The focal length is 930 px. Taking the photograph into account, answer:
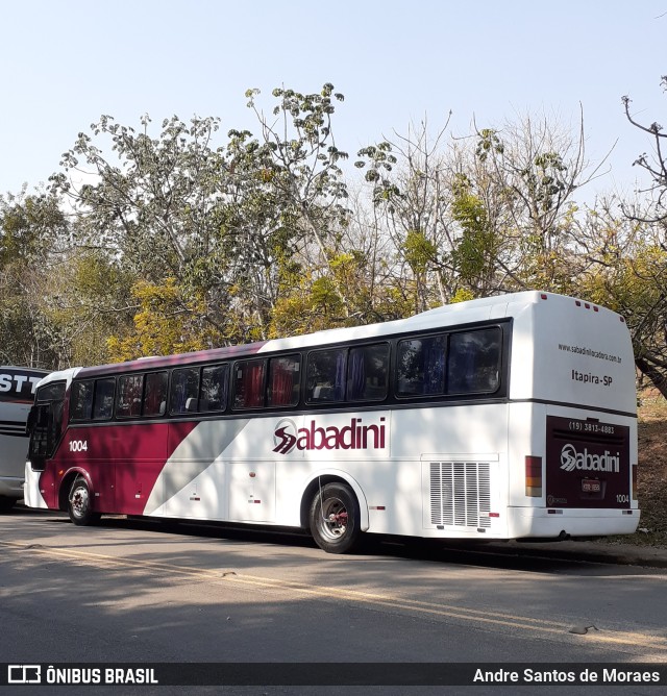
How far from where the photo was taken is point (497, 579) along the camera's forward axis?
1034cm

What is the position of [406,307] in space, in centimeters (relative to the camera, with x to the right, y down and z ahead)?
(156, -85, 1980)

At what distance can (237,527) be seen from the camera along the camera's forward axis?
17.7 meters

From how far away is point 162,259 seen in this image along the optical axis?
1225 inches

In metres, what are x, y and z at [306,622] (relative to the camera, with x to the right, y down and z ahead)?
(-0.21, 2.22, 7.52)

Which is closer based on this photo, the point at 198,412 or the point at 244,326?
the point at 198,412

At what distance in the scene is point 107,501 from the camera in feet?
57.5

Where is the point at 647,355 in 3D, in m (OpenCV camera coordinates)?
(5.61, 0.14, 16.62)

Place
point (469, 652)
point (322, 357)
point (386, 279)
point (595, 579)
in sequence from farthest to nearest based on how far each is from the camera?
point (386, 279)
point (322, 357)
point (595, 579)
point (469, 652)

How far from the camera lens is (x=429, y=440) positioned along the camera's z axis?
1202 cm

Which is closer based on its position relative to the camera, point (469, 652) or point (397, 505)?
point (469, 652)

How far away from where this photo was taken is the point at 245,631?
717 cm

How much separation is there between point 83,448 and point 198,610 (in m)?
10.8

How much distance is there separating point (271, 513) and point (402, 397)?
10.4 ft

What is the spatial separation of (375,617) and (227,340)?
17.7 metres

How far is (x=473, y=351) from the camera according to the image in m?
11.6

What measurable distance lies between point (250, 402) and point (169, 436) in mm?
2214

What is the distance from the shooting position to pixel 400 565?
38.1ft

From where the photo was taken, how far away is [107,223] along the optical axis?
32469 millimetres

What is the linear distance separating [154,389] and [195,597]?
830 centimetres

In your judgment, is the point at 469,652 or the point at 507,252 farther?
the point at 507,252

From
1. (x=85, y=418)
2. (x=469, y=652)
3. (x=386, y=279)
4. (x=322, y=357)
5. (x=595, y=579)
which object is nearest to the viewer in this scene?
(x=469, y=652)

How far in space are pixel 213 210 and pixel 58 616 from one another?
19478mm
